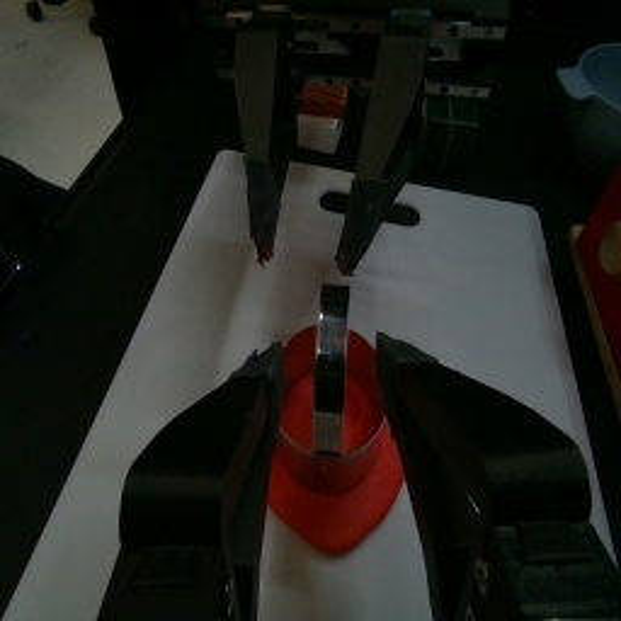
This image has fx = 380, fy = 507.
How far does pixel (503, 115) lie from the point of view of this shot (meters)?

Depth: 0.401 m.

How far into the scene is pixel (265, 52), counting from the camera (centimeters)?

Depth: 16.9 cm.

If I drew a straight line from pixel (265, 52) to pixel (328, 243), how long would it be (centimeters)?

Approximately 13.1 cm.

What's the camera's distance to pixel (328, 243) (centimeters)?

Roughly 28.5 cm from the viewpoint.

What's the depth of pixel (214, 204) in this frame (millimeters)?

About 307 mm from the camera.

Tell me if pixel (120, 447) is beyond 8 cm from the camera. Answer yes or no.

Yes

